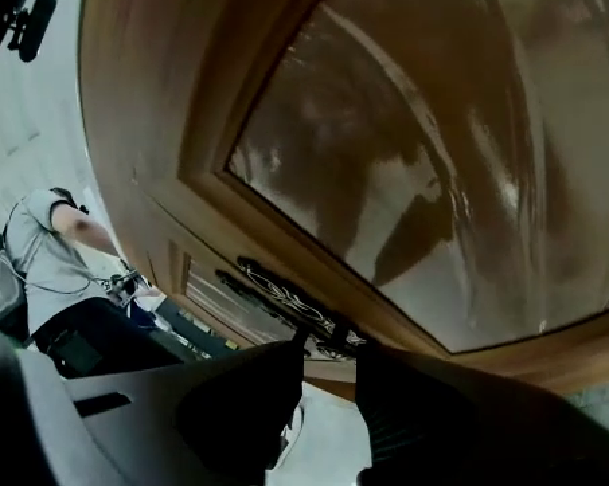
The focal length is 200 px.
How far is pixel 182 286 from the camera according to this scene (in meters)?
0.238

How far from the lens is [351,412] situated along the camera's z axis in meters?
0.566

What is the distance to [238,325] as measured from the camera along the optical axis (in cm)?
25.6

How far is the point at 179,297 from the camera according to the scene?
11.32 inches

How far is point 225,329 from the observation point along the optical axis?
1.004 feet

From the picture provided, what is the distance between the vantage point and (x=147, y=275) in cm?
28.7
